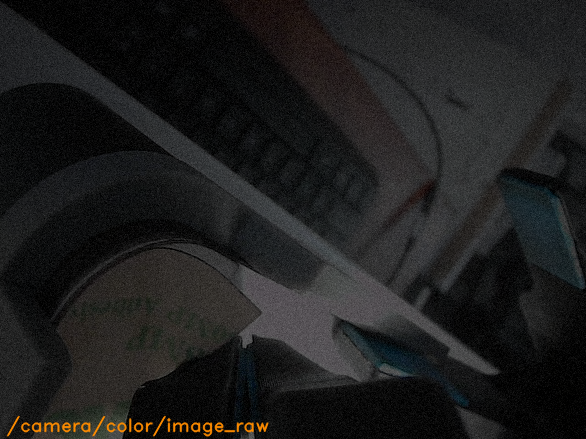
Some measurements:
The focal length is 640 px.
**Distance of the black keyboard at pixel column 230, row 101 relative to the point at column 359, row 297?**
Roughly 435 millimeters.

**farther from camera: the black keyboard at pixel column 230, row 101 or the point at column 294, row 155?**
It would be the point at column 294, row 155.

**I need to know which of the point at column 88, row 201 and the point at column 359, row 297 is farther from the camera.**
The point at column 359, row 297 is further.

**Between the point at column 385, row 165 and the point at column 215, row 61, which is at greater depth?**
I think the point at column 385, row 165.

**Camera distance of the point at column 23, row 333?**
It's roughly 80 millimeters from the lens.

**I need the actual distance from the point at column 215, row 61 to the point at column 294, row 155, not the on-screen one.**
The distance is about 160 millimeters.

